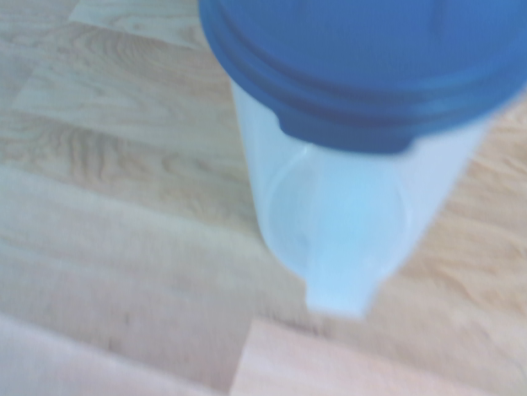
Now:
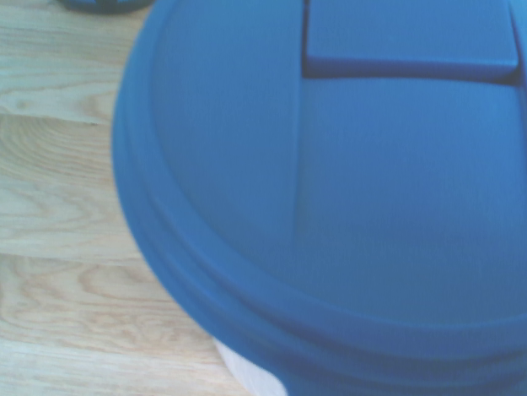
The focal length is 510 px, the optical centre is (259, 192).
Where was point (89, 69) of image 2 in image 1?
[192, 5]
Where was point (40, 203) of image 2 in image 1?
[141, 102]
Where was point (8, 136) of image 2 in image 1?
[123, 49]
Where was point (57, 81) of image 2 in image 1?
[166, 12]
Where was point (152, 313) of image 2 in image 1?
[212, 194]
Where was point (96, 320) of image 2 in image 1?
[170, 192]
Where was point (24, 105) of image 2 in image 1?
[138, 27]
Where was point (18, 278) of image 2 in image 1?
[117, 153]
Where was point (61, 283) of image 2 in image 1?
[148, 162]
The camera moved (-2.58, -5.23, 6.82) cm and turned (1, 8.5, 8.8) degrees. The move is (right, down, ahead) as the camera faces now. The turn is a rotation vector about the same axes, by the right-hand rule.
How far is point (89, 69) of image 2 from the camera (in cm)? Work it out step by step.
In image 1: (192, 5)
Lens distortion: small
With the camera's turn undone = (192, 5) rotated by (-1, -8.5, -8.8) degrees = (85, 27)
Shift in y = 27 − 69 = -42 px
Pixels from centre = 27 − 192 = -165 px
Depth = (focal length × move down − pixels from centre × move ahead) ÷ shift = (510 × (-5.23) − (-165) × 6.82) ÷ (-42) = (-2667.3 − (-1125.3)) ÷ (-42) = -1542 ÷ (-42) = 36.7 cm
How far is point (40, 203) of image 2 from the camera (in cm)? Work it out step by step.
In image 1: (141, 102)
Lens distortion: small
With the camera's turn undone = (141, 102) rotated by (-1, -8.5, -8.8) degrees = (46, 133)
Shift in y = 133 − 203 = -70 px
Pixels from centre = 133 − 192 = -59 px
Depth = (focal length × move down − pixels from centre × move ahead) ÷ shift = (510 × (-5.23) − (-59) × 6.82) ÷ (-70) = (-2667.3 − (-402.38)) ÷ (-70) = -2264.92 ÷ (-70) = 32.4 cm
